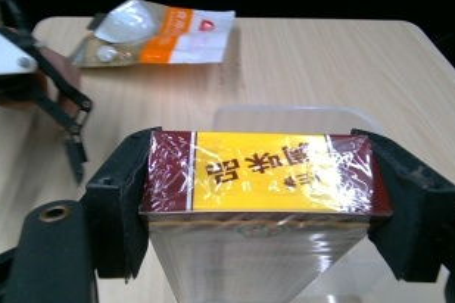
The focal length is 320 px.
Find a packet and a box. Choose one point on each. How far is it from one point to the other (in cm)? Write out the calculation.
Packet: at (149, 33), depth ≈ 42.5 cm
Box: at (264, 202), depth ≈ 6.8 cm
Offset in the image plane ≈ 17.7 cm
Depth offset = 42.5 - 6.8 = 35.7 cm
Total distance = sqrt(offset in the image plane^2 + depth offset^2) = sqrt(17.7^2 + 35.7^2) = 39.8 cm
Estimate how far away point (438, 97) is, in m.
0.414
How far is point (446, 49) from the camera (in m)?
1.226
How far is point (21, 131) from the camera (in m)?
0.335
